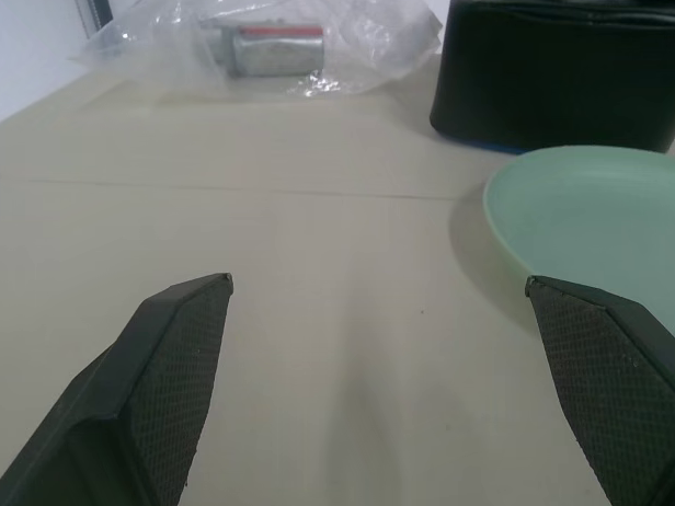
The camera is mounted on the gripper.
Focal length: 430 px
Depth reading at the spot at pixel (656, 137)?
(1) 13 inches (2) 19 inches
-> 1
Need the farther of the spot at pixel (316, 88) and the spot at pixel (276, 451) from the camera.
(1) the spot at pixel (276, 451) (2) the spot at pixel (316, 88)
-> 2
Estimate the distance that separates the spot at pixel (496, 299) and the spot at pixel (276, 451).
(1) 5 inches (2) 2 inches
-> 1
